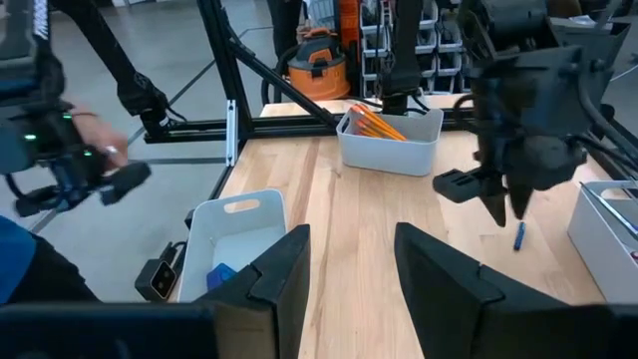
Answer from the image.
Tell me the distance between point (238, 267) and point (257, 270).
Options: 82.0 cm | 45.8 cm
45.8 cm
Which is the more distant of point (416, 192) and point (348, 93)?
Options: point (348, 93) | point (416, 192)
point (348, 93)
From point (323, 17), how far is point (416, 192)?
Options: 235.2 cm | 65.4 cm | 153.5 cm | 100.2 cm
235.2 cm
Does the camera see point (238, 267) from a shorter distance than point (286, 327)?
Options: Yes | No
No
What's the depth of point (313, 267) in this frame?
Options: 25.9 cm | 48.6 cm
48.6 cm
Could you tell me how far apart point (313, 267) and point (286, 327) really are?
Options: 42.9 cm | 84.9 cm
42.9 cm
